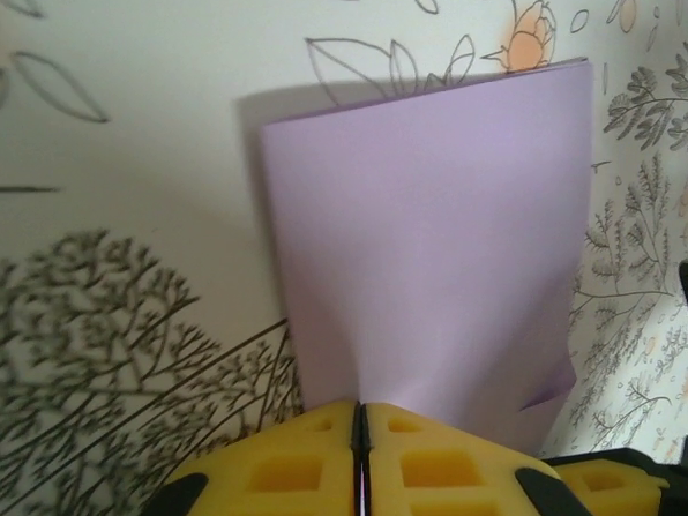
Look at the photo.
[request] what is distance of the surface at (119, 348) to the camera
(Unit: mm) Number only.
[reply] 64
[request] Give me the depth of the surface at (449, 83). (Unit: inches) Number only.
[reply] 3.5
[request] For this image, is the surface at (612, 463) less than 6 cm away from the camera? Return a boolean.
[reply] false
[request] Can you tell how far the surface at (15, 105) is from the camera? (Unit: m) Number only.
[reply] 0.051
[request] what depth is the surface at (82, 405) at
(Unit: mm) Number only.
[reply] 63
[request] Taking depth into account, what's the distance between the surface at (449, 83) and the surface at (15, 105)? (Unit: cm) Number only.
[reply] 7.2
